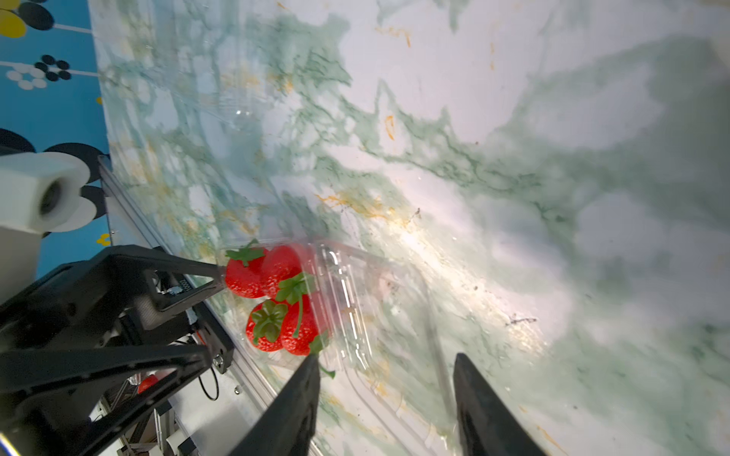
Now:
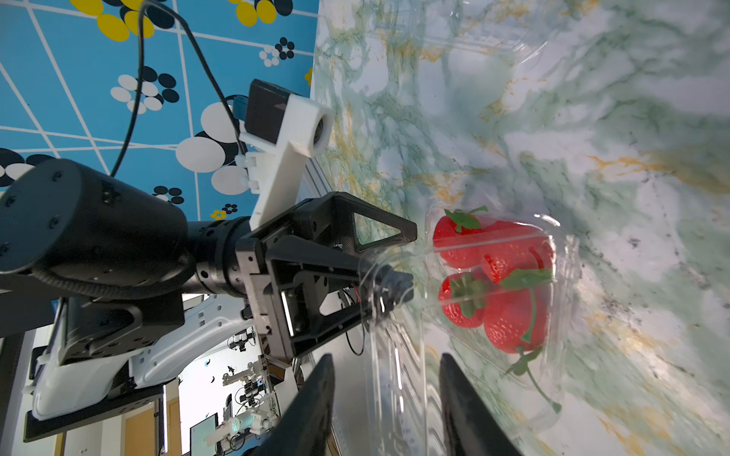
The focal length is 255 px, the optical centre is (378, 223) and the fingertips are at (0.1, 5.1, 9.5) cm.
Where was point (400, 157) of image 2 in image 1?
[206, 194]
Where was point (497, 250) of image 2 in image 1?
[270, 271]
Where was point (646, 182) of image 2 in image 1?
[342, 211]
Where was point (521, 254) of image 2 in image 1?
[285, 269]
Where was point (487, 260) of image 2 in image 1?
[265, 282]
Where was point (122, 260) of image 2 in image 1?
out of view
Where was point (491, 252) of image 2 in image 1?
[267, 274]
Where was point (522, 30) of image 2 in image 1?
[259, 96]
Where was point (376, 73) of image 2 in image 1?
[166, 111]
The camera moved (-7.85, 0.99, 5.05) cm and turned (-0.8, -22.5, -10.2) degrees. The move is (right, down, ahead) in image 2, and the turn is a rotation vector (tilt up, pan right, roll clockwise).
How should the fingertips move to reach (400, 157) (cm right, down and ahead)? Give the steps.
In image 1: (206, 194)
Lens distortion: small
Without the rotation = (206, 194) rotated by (0.8, 22.5, 10.2) degrees = (332, 178)
Disparity in x = 332 - 400 = -68 px
Pixels from centre = 332 - 378 = -46 px
Depth = (focal length * move right - pixels from centre * move ahead) / disparity = (255 * (-7.85) - (-46) * 5.05) / (-68) = (-2001.75 - (-232.3)) / (-68) = -1769.45 / (-68) = 26.0 cm
Right of the camera ~ 2.3 cm
Down from the camera ~ -6.3 cm
Offset = (right, down, depth) - fingertips = (2.3, -6.3, 26.0) - (0.1, 5.1, 9.5) = (2.2, -11.4, 16.5) cm
Between the fingers? no
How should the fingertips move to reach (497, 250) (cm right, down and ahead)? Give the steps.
In image 1: (270, 271)
Lens distortion: small
Without the rotation = (270, 271) rotated by (0.8, 22.5, 10.2) degrees = (370, 254)
Disparity in x = 370 - 497 = -127 px
Pixels from centre = 370 - 378 = -8 px
Depth = (focal length * move right - pixels from centre * move ahead) / disparity = (255 * (-7.85) - (-8) * 5.05) / (-127) = (-2001.75 - (-40.4)) / (-127) = -1961.35 / (-127) = 15.4 cm
Right of the camera = (x - centre x) * depth / focal length = (497 - 378) * 15.4 / 255 = 7.2 cm
Down from the camera = (y - centre y) * depth / focal length = (250 - 223) * 15.4 / 255 = 1.6 cm
Offset = (right, down, depth) - fingertips = (7.2, 1.6, 15.4) - (0.1, 5.1, 9.5) = (7.1, -3.5, 5.9) cm
Between the fingers? no
